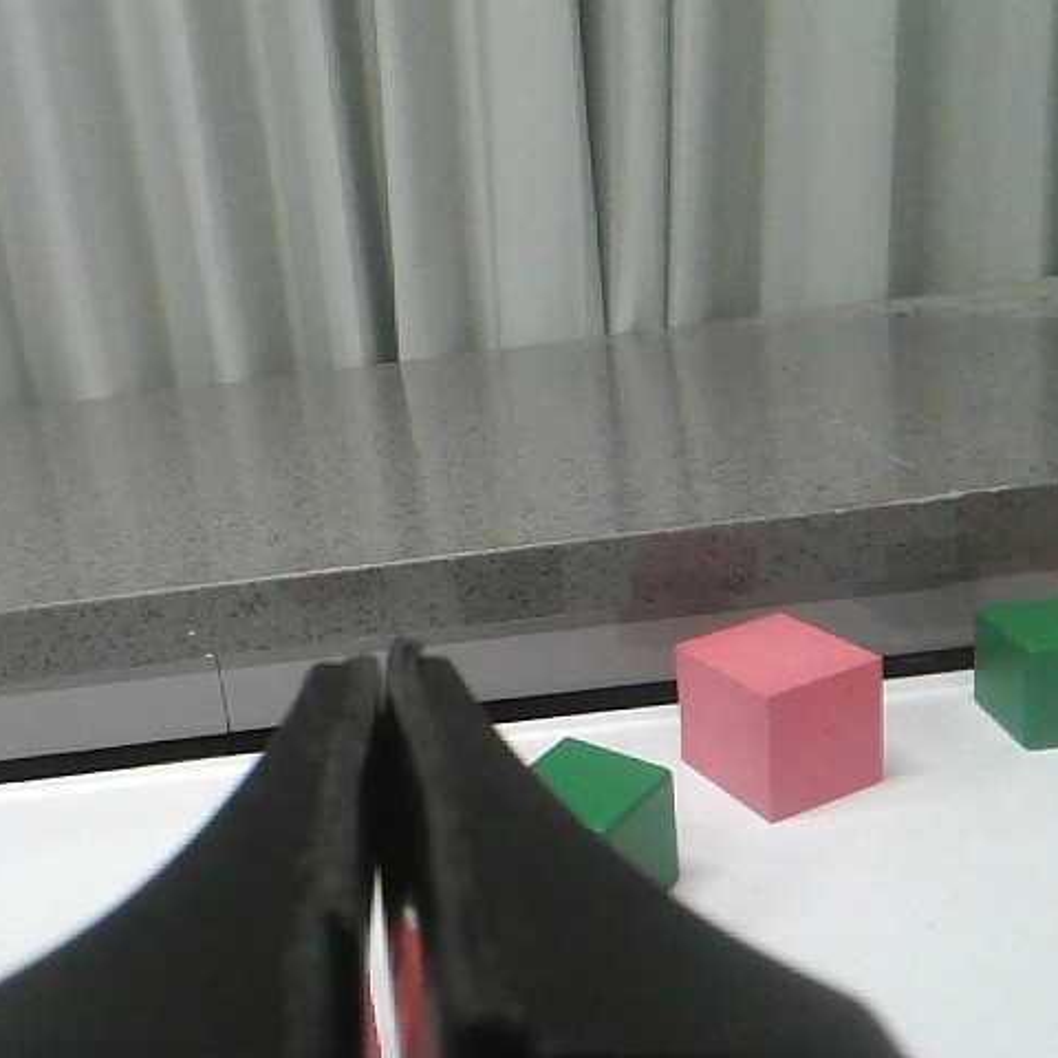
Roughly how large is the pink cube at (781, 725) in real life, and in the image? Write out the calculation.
Physical size ≈ 9.0 cm
Edges: (775, 616), (787, 814)
Size in the image = √((787 - 775)² + (814 - 616)²) = 198 px
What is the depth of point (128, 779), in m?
0.566
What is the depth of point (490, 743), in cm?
9.8
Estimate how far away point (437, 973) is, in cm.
6.5
